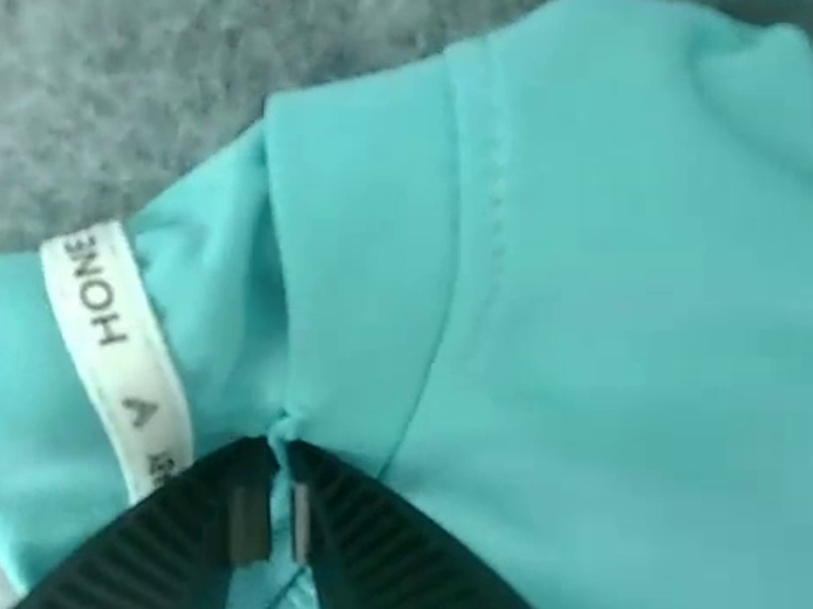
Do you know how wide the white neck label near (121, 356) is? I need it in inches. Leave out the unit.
0.4
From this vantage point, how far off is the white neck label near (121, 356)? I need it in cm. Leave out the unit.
9.8
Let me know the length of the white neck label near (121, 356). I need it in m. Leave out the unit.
0.036
